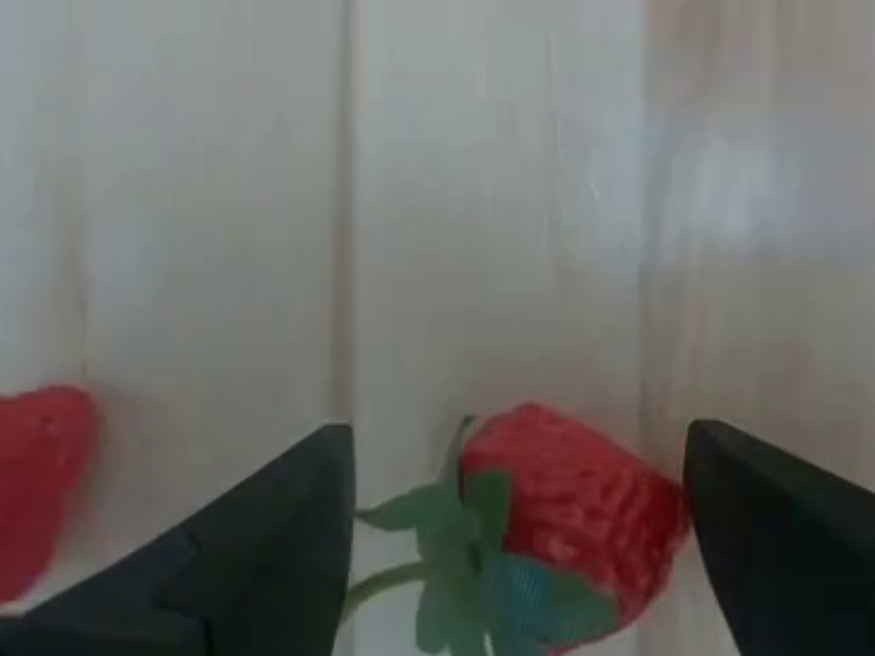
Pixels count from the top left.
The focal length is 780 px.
**Question:** Aligning with the strawberry at (549, 525). Lateral correction? Vertical correction?
**Answer:** right by 3 millimeters; down by 5 millimeters

